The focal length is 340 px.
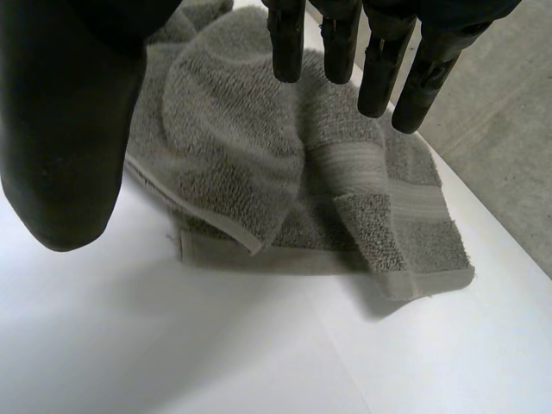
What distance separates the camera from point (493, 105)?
601 millimetres

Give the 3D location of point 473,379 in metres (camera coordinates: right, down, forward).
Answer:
(0.197, 0.171, 0.329)

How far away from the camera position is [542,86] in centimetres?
55.1

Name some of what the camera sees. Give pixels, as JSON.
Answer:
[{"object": "banded hem", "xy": [405, 203]}]

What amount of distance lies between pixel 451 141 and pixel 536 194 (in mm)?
170

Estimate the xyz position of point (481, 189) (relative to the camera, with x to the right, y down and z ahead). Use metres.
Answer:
(0.383, -0.027, 0.620)

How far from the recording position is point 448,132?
656mm

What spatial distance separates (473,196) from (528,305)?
0.22 metres

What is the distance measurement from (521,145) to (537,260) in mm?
197

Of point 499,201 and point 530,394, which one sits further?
point 499,201

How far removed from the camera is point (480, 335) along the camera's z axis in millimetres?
372

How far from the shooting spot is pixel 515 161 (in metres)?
0.58

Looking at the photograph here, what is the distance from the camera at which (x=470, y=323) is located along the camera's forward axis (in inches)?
14.85

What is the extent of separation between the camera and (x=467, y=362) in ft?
1.11

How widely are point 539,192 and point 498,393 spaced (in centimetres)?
37.9

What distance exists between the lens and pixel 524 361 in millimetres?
379

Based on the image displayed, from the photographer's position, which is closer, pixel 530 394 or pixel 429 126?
pixel 530 394
